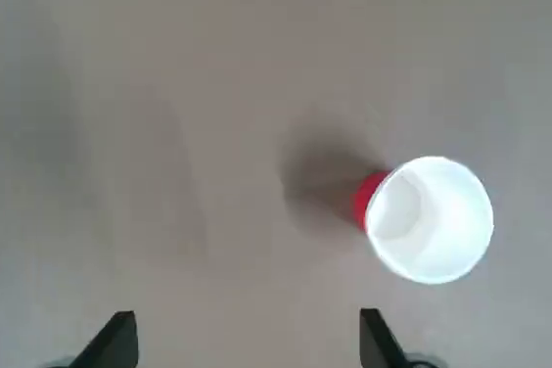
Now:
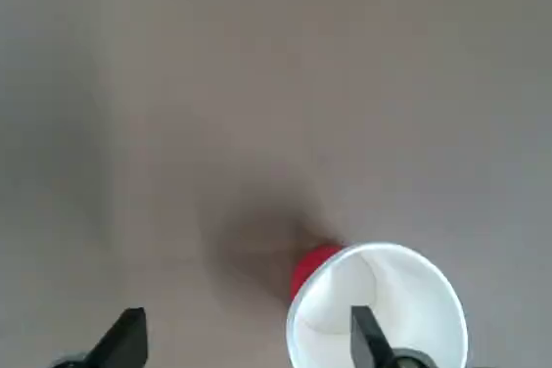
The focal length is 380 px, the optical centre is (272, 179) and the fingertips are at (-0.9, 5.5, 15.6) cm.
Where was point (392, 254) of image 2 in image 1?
[430, 168]
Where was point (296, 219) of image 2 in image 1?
[348, 152]
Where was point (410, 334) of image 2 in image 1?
[447, 232]
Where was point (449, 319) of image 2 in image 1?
[479, 210]
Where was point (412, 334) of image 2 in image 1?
[449, 232]
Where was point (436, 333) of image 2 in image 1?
[467, 224]
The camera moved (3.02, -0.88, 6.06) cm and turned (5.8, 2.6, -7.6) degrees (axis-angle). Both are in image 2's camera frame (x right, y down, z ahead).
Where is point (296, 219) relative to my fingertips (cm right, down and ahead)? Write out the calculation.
Same point in image 1: (348, 152)
Lens distortion: small
With the camera's turn undone = (348, 152) rotated by (-5.8, -2.6, 7.6) degrees = (331, 200)
Parallax in x = 331 - 296 = 35 px
Pixels from centre = 331 - 272 = 59 px
Depth = (focal length * move right - pixels from centre * move ahead) / parallax = (380 * 3.02 - 59 * 6.06) / 35 = (1147.6 - 357.54) / 35 = 790.06 / 35 = 22.6 cm
Right of the camera = (x - centre x) * depth / focal length = (296 - 272) * 22.6 / 380 = 1.4 cm
Down from the camera = (y - centre y) * depth / focal length = (219 - 179) * 22.6 / 380 = 2.4 cm
Offset = (right, down, depth) - fingertips = (1.4, 2.4, 22.6) - (-0.9, 5.5, 15.6) = (2.3, -3.1, 7.0) cm
If I closed now, would that point be between the fingertips? no
